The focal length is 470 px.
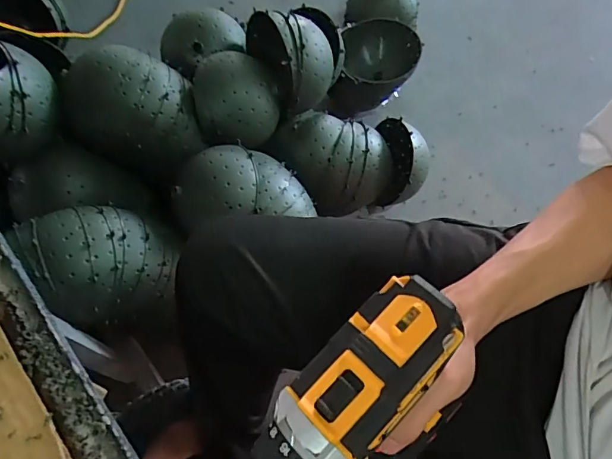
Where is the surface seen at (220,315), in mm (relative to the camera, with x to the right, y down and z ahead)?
(-91, 91, 497)

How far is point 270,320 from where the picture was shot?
47.7 centimetres

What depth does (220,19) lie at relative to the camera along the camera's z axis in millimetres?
1146

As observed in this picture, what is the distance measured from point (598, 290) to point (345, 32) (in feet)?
3.445

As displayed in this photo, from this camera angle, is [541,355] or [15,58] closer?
[541,355]

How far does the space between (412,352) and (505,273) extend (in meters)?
0.141

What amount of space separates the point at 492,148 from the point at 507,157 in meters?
0.046

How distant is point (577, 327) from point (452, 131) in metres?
1.029

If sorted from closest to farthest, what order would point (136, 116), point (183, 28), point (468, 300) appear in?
point (468, 300)
point (136, 116)
point (183, 28)

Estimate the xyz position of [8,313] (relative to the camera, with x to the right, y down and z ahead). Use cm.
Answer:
(-23.6, 6.6, 37.4)

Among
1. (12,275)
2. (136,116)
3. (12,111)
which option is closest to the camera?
(12,275)

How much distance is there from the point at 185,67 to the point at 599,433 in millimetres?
979

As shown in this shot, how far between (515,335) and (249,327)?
0.257 metres

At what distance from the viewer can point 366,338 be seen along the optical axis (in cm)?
25.9

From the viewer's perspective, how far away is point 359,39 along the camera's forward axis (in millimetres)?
1294

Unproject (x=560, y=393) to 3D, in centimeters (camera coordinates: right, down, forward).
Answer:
(21.5, 13.9, 39.9)

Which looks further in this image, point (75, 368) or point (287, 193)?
point (287, 193)

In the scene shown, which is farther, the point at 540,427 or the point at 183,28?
the point at 183,28

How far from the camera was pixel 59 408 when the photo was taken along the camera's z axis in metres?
0.342

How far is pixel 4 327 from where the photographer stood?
0.369 metres

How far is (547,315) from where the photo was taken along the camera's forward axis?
16.13 inches

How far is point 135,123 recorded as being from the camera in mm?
905

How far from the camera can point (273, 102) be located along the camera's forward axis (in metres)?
1.030
